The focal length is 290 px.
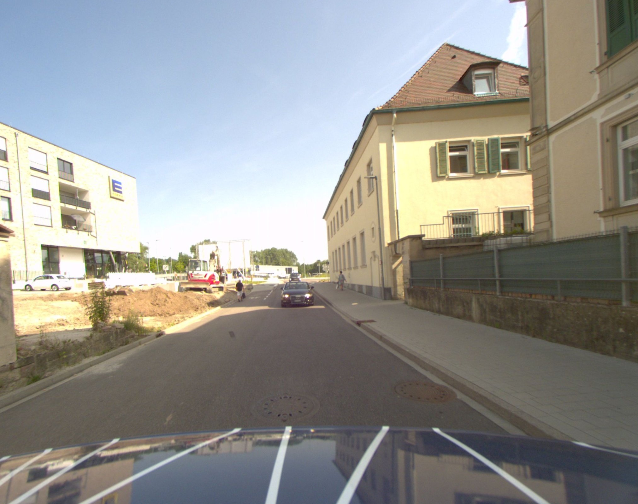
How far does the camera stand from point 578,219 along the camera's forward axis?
8926mm

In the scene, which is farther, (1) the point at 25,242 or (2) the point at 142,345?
(1) the point at 25,242

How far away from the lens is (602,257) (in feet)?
16.0

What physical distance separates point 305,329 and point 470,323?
4.66m

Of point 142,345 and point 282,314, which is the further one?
point 282,314

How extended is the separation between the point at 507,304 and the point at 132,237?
49.3m

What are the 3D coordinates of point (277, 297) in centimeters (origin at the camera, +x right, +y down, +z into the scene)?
(-351, 369, 2260)

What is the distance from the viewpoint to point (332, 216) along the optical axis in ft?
108

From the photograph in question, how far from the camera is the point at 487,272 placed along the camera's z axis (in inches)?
292

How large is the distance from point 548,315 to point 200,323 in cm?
1139

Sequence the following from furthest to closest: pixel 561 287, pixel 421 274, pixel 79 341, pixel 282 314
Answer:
1. pixel 282 314
2. pixel 421 274
3. pixel 79 341
4. pixel 561 287

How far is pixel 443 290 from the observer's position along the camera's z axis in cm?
940

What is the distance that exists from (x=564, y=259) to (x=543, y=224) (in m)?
5.36

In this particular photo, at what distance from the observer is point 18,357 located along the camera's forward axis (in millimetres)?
4318

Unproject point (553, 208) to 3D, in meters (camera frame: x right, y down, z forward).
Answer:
(6.96, -1.21, 9.69)

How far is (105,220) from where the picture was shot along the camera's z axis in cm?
3809

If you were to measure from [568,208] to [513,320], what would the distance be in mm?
5001

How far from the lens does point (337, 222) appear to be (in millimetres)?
29999

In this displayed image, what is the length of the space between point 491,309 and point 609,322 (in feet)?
8.13

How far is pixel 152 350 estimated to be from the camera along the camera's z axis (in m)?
7.16

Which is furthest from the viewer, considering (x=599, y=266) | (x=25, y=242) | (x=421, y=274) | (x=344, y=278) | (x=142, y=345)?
(x=25, y=242)

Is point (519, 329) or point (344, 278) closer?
point (519, 329)

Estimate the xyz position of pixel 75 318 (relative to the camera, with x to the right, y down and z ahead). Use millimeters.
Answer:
(-8711, 2334, 9149)
